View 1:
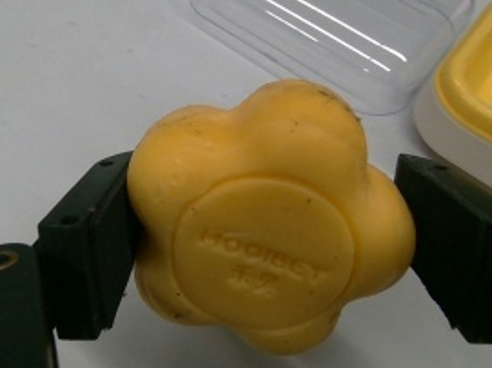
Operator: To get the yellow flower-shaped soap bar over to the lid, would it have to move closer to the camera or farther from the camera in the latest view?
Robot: farther
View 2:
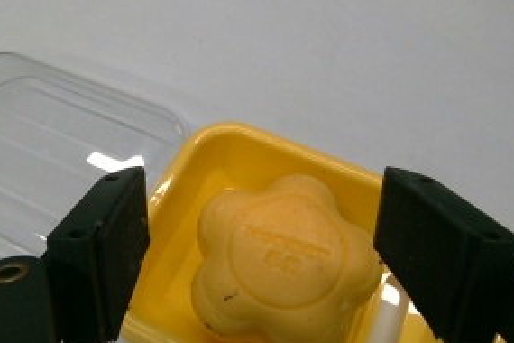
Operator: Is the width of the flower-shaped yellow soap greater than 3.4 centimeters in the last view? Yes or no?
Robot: yes
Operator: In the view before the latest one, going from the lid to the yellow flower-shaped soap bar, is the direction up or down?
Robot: down
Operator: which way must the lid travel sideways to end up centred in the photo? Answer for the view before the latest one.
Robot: left
